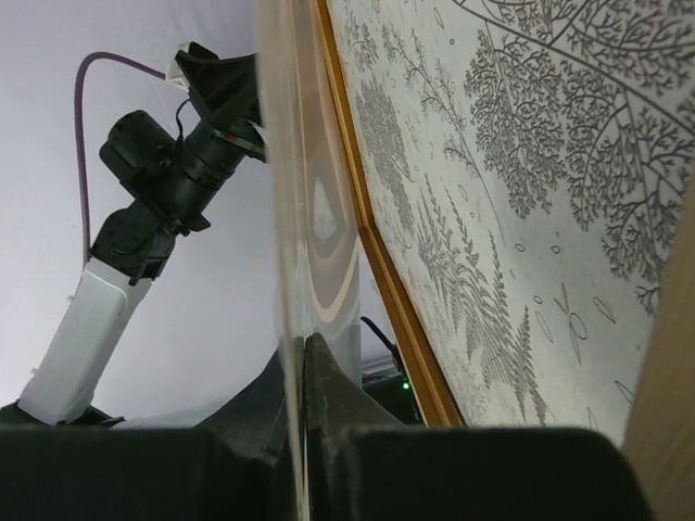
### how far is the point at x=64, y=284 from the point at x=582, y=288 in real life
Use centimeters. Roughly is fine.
About 77cm.

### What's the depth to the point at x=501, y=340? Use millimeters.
About 185mm.

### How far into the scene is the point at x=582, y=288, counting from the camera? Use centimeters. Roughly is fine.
About 11cm.

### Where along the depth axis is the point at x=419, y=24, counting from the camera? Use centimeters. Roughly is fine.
About 17cm.

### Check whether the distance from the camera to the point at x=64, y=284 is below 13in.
No.

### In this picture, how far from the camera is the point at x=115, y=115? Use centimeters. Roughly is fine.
About 58cm.

